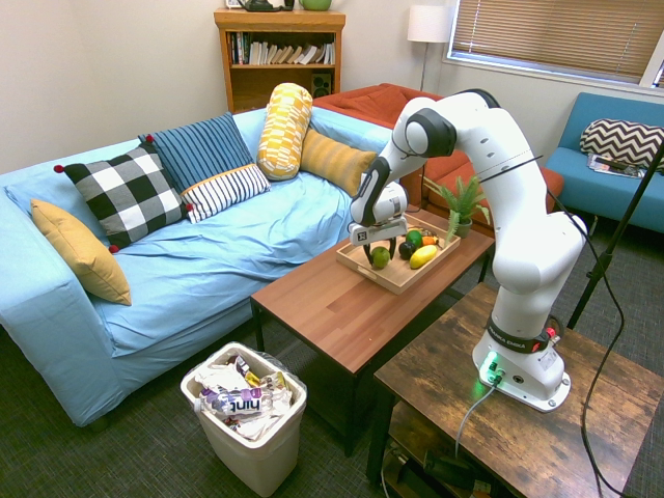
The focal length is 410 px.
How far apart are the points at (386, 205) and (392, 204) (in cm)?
2.2
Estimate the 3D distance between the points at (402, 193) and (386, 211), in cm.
7.5
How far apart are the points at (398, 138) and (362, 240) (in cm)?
43.6
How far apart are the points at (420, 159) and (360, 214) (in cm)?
24.6
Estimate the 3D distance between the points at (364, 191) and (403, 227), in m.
0.30
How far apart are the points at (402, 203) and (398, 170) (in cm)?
18.3
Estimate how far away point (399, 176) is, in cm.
106.9
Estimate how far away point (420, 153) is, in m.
1.01
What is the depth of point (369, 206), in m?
1.15
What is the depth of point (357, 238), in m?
1.37
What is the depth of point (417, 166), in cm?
105.1
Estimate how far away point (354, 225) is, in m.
1.36
